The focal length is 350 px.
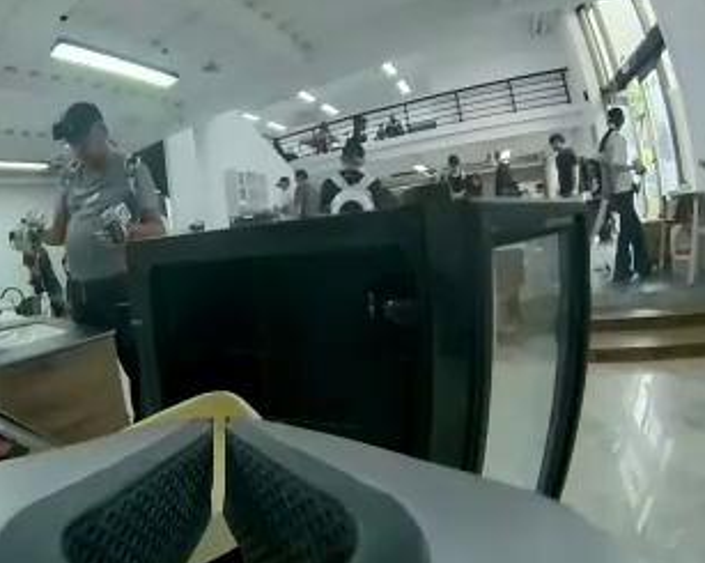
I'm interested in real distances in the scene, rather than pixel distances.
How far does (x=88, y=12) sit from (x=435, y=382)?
298.4cm

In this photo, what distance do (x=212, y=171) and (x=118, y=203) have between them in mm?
2905

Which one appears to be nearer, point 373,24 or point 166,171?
point 373,24

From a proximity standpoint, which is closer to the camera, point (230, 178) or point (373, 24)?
point (373, 24)

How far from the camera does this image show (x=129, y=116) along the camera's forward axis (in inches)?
129.90

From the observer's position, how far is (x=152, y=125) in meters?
3.58

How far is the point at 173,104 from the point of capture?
353.3cm

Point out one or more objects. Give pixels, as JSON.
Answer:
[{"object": "mini fridge", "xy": [331, 332]}, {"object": "container", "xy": [223, 417]}]

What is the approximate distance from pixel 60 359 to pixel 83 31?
2617 mm

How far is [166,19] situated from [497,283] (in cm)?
302.3

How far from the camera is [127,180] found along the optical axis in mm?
1142

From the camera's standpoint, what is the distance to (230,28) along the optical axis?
2.40 meters

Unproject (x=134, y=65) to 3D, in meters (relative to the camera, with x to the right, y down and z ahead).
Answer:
(-1.532, -1.667, 1.955)

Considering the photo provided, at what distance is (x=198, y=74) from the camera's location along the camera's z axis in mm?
3016

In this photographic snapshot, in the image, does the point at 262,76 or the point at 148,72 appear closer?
the point at 148,72

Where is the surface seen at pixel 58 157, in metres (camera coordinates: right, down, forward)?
(-4.052, -1.785, 3.508)

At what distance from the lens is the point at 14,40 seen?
140.0 cm

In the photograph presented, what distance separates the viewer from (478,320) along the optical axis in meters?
0.28
